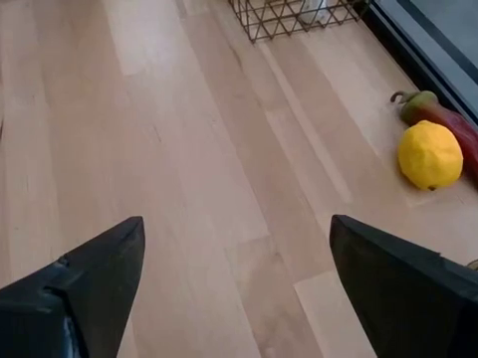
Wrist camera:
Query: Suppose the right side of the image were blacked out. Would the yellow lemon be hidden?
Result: yes
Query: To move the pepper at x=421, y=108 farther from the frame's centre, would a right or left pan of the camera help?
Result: left
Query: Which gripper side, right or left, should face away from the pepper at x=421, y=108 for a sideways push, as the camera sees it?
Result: left
